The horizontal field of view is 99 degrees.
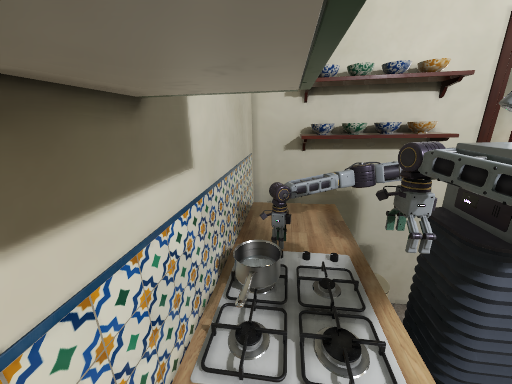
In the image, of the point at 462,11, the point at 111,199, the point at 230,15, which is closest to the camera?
the point at 230,15

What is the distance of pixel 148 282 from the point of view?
436mm

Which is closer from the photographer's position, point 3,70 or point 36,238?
point 3,70

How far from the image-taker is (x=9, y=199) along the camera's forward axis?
0.216 meters

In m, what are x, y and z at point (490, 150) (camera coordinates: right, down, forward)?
(0.723, -0.128, 0.679)

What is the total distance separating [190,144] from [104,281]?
39.2 centimetres

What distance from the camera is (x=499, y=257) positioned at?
605 mm

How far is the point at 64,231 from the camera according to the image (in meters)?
0.270

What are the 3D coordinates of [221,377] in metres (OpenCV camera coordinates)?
(-0.083, 0.449, 0.533)

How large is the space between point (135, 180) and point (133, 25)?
12.87 inches

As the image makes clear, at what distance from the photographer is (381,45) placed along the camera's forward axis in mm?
1369

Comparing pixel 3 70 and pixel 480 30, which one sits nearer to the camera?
pixel 3 70

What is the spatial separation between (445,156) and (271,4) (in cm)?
52.3

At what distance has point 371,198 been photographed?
165.7 cm

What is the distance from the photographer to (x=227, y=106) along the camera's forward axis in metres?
0.970

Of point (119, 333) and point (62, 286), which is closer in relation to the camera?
point (62, 286)

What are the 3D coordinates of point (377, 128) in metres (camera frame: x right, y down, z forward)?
(0.774, -0.404, 1.404)

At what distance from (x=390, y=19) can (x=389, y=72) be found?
334 mm

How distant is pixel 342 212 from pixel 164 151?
1.535m

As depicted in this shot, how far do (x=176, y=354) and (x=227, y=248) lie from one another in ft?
1.608

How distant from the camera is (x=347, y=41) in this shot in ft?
4.552

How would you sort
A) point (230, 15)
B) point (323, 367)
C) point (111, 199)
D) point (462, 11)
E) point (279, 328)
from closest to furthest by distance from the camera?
point (230, 15) < point (111, 199) < point (323, 367) < point (279, 328) < point (462, 11)

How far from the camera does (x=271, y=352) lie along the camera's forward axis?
0.589m
